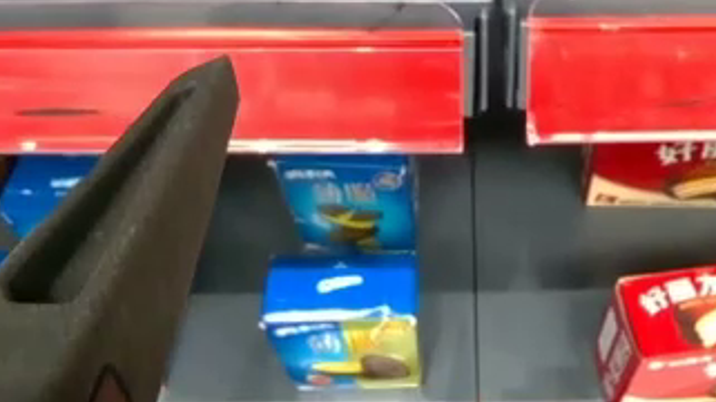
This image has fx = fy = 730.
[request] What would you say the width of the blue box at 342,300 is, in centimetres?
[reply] 9.6cm
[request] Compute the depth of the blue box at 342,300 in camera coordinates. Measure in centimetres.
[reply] 45.3cm
